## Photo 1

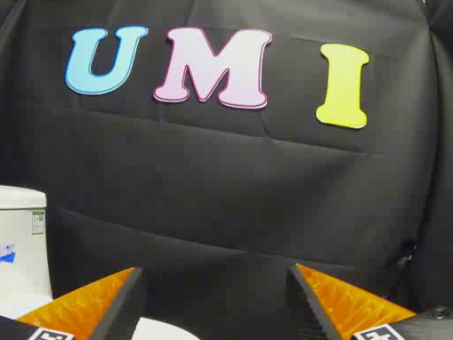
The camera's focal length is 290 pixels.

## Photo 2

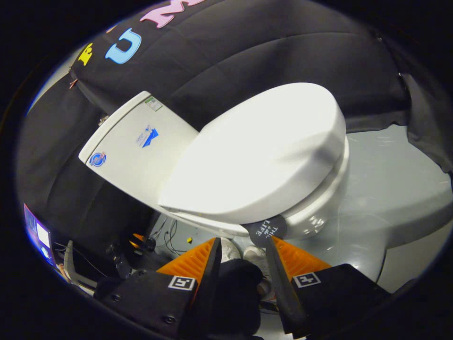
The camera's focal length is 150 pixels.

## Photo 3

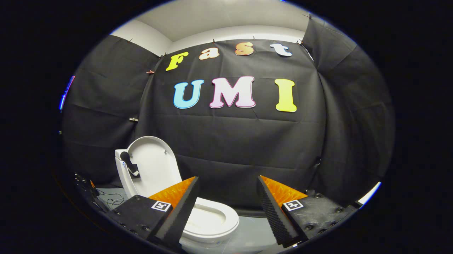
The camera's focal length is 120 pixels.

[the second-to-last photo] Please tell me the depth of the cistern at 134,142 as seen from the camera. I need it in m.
0.400
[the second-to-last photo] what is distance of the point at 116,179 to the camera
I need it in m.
0.356
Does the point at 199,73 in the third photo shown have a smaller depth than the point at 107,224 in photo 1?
nope
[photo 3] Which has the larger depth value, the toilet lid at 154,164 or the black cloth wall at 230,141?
black cloth wall
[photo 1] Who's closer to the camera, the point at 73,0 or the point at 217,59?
point at 217,59
